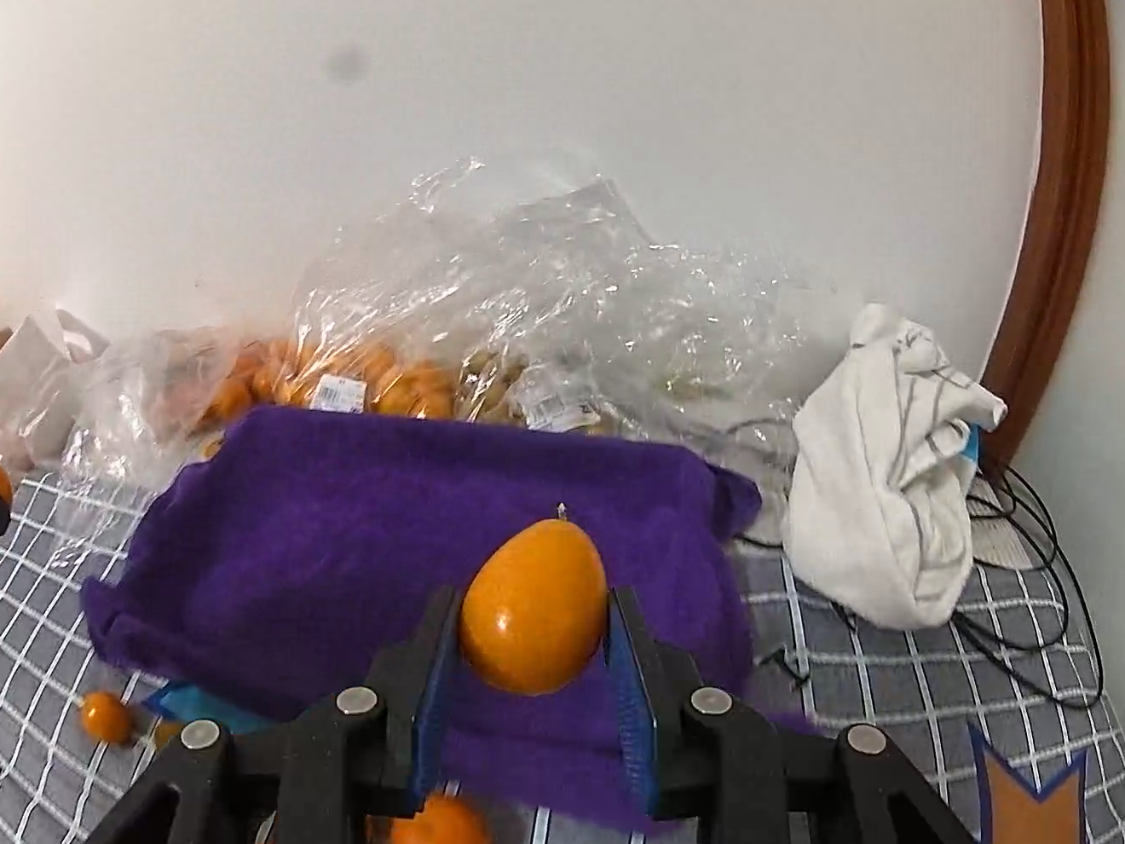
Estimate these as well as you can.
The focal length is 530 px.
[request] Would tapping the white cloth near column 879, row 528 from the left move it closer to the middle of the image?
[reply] no
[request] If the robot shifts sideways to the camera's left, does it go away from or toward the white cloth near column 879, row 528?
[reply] away from
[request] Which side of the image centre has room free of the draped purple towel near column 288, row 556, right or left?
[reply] right
